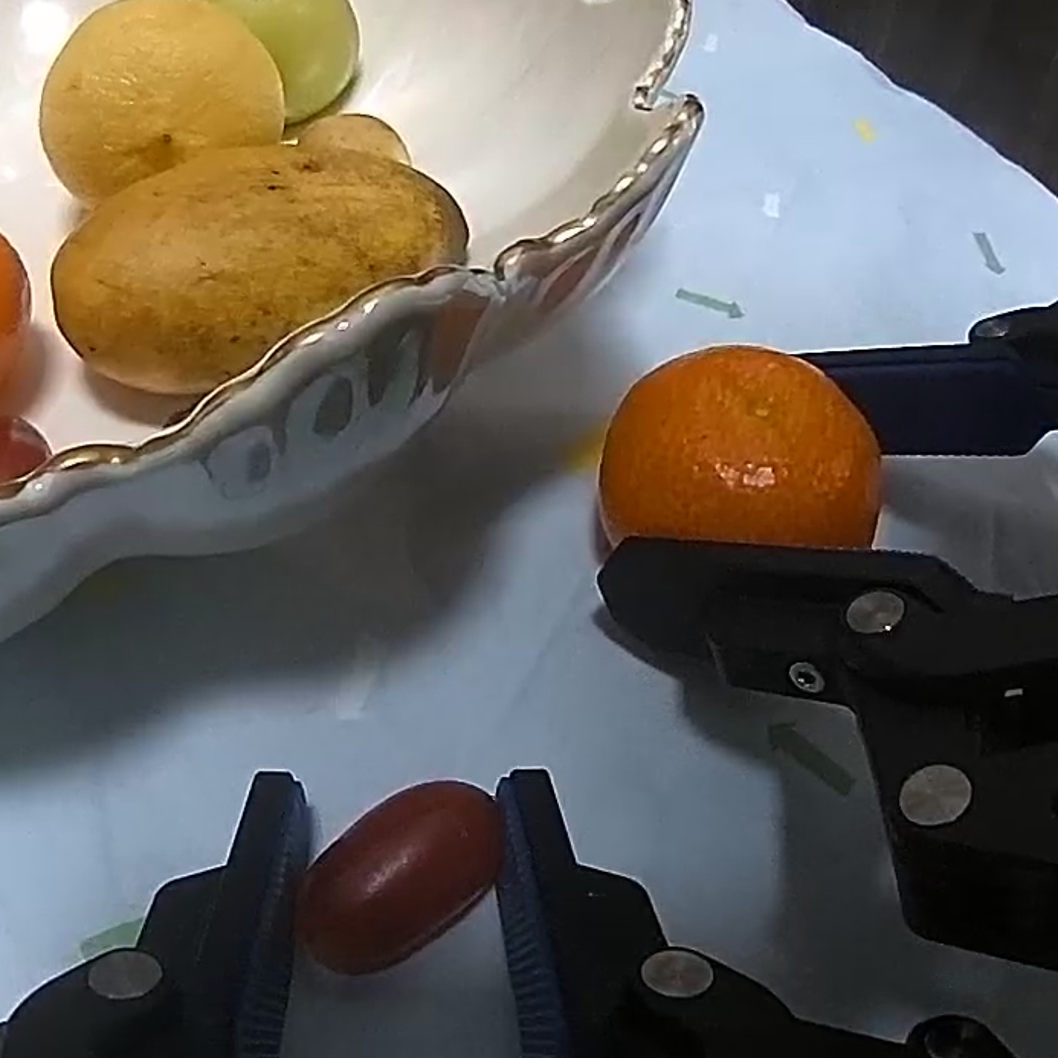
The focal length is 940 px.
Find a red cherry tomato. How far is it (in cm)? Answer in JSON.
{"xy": [399, 880], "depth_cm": 10.8}
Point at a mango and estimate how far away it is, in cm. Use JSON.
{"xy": [258, 266], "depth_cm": 14.7}
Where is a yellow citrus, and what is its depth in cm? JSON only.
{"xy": [159, 93], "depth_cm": 16.3}
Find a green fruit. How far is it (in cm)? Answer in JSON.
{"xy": [292, 29], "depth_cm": 20.6}
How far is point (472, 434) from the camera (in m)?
0.17
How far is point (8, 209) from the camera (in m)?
0.22
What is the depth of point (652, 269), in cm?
20.3
